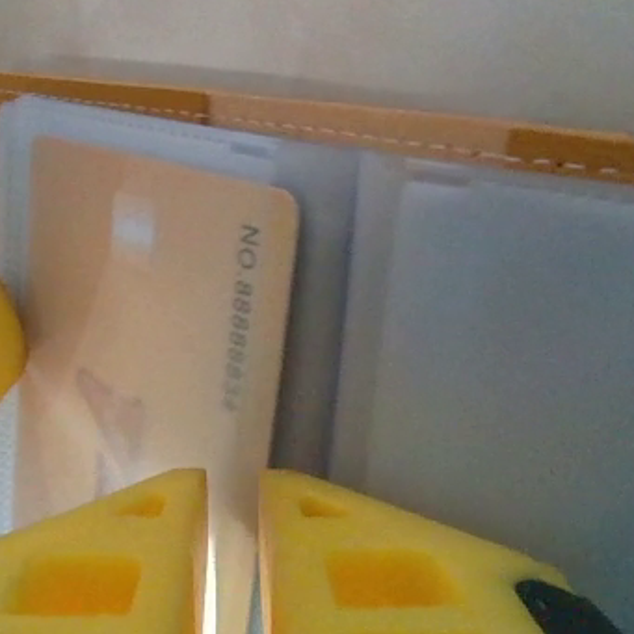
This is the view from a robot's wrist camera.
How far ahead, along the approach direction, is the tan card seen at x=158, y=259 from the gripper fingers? 2.5 cm.
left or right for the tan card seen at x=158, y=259 Left.
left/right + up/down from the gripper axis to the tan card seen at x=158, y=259 1.1 cm to the left / 2.2 cm up.
